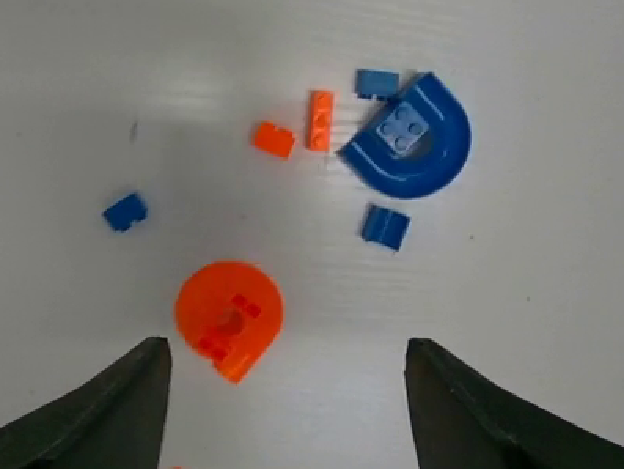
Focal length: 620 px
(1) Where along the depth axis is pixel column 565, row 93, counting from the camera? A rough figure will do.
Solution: 27 cm
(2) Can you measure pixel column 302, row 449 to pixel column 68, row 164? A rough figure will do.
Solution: 17 cm
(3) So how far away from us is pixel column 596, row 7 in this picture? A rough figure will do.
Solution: 26 cm
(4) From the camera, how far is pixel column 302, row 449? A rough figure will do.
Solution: 29 cm
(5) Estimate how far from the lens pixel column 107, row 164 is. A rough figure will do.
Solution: 25 cm
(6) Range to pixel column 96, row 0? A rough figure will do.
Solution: 24 cm
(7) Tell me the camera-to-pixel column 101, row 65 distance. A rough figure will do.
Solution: 24 cm
